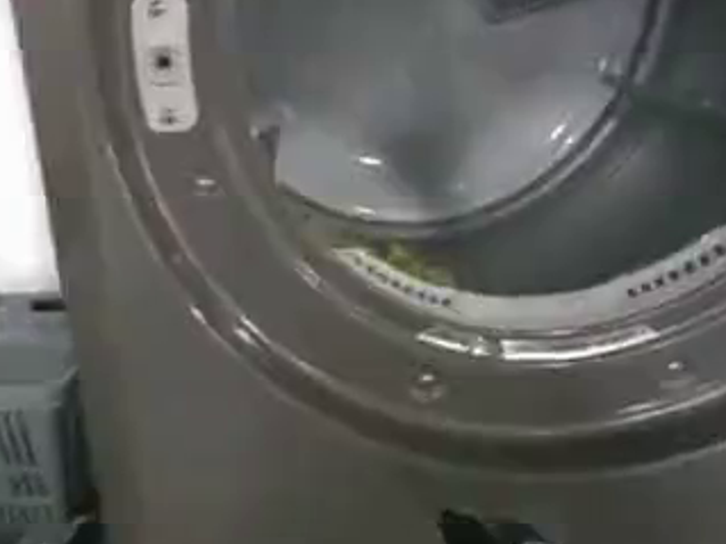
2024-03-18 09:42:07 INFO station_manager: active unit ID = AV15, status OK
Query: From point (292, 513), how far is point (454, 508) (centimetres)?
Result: Close to 1.3 centimeters.
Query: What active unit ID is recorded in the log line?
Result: AV15
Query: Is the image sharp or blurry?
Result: The image is rather blurry, with little fine detail visible.
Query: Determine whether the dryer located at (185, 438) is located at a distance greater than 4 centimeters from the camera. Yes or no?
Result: yes
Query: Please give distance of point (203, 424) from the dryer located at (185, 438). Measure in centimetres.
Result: 0.2 centimeters or so.
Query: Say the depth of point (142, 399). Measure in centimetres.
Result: It's roughly 5.9 centimeters from the lens.
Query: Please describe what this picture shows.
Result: The picture shows a close view of the round opening of a grey front-loading laundry machine, with a small yellow-green item inside near the lower rim and a grey basket-like object at the left edge.
